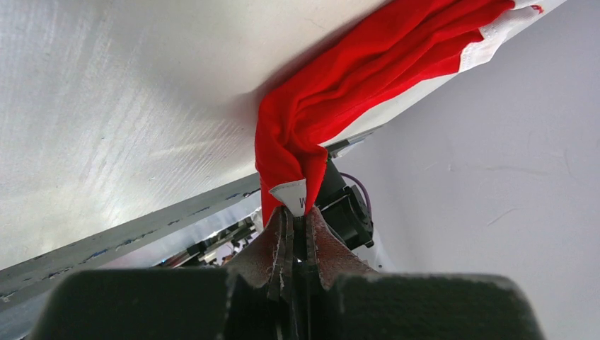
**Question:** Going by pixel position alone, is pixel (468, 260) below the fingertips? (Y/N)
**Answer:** Y

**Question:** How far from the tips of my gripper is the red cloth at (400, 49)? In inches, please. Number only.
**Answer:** 3.5

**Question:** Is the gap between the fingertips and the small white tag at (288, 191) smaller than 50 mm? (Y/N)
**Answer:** Y

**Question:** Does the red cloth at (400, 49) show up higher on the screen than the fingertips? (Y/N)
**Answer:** Y

